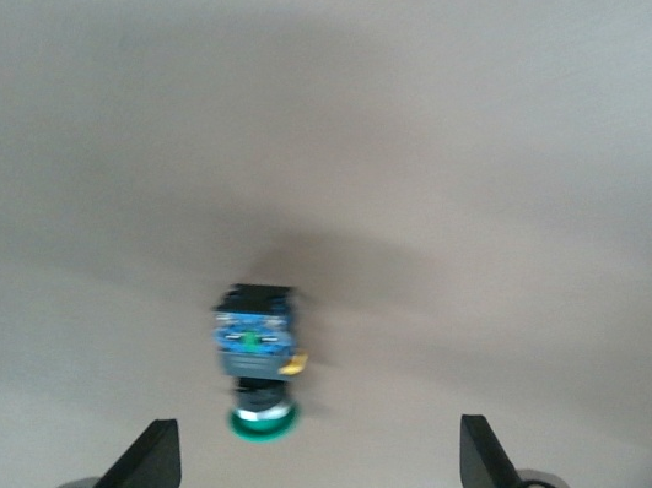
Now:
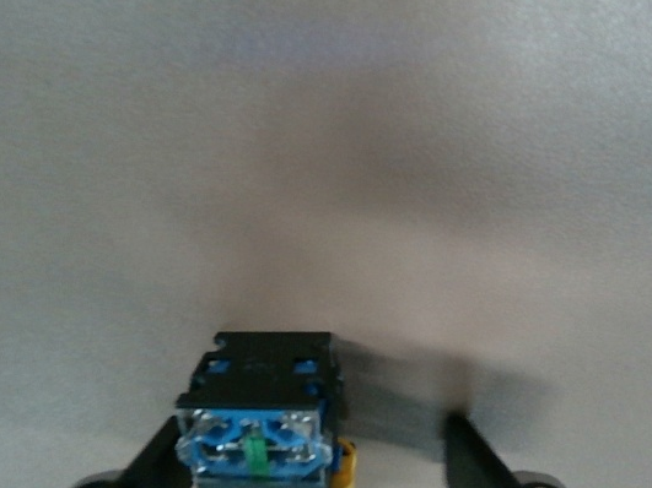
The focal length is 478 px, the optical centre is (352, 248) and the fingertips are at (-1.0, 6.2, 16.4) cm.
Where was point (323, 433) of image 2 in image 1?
[288, 330]
